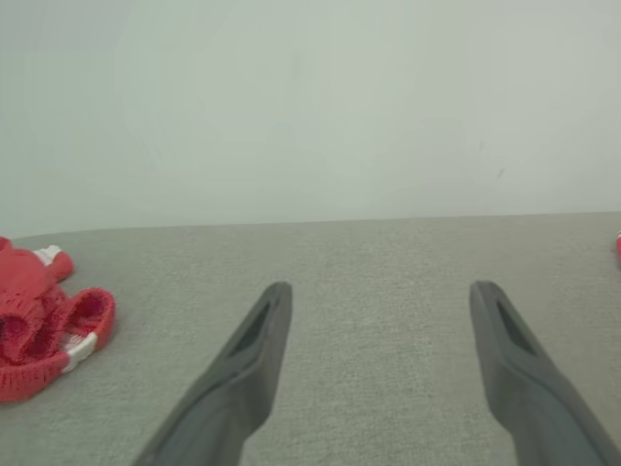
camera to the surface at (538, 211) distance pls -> I'd say 62.7 cm.
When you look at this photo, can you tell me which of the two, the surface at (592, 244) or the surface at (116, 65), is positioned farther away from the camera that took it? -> The surface at (116, 65) is farther.
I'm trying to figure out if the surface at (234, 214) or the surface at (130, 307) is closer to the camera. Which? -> Going with the surface at (130, 307).
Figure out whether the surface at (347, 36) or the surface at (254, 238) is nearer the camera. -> The surface at (254, 238) is in front.
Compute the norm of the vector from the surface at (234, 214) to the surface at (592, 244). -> 44.6 cm
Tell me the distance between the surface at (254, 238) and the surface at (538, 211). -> Best guess: 44.3 cm.
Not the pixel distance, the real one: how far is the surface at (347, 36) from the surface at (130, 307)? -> Roughly 40.3 cm.
